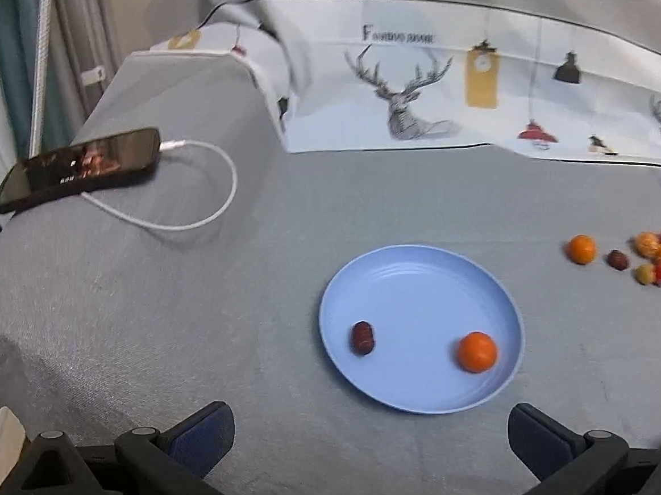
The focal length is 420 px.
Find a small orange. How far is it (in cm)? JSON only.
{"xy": [477, 352], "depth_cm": 37.3}
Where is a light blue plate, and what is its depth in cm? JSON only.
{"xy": [420, 278], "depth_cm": 44.4}
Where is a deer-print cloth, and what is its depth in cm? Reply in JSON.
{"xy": [500, 91], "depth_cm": 67.0}
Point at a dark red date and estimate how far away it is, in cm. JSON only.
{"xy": [363, 338], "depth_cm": 37.9}
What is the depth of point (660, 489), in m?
0.062
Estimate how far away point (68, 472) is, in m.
0.068
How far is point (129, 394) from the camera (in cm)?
22.7
